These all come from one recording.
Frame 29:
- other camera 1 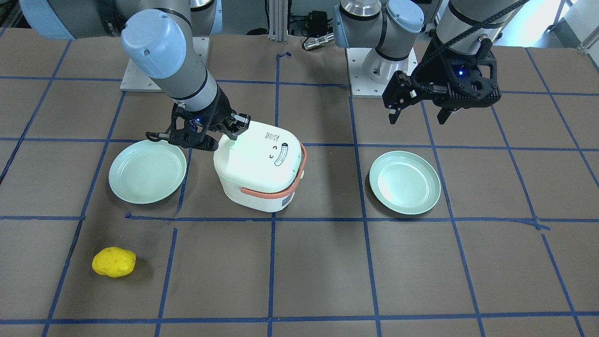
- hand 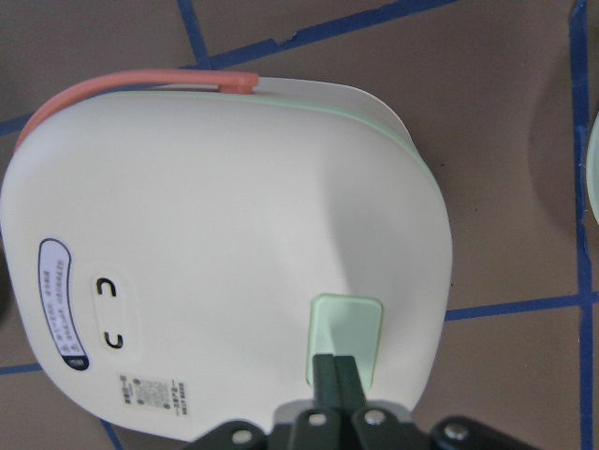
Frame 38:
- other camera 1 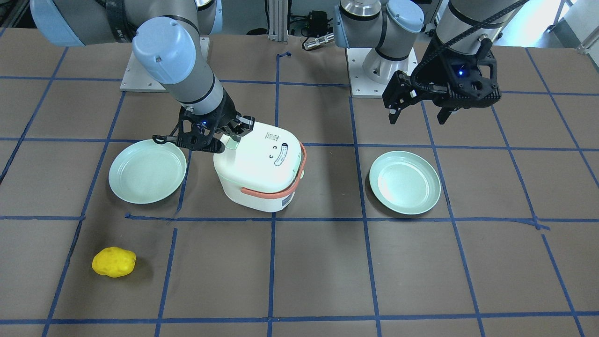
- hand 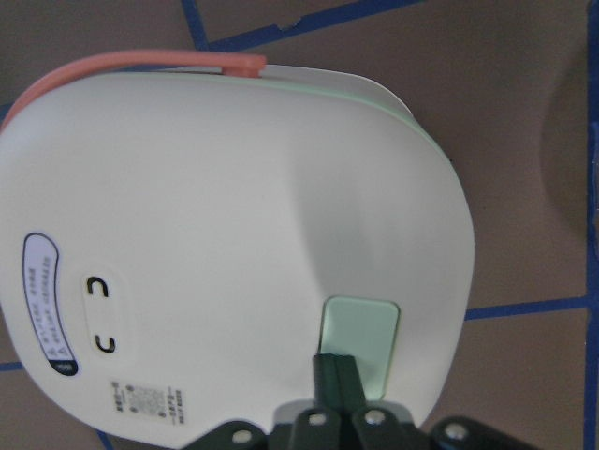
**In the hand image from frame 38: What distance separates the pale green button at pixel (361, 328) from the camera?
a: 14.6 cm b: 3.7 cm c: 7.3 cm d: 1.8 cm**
a

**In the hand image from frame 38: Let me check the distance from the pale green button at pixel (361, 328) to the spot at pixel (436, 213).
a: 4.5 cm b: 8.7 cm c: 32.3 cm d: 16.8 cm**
a

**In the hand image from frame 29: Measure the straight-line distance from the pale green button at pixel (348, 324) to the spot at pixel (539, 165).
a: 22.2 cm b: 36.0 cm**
a

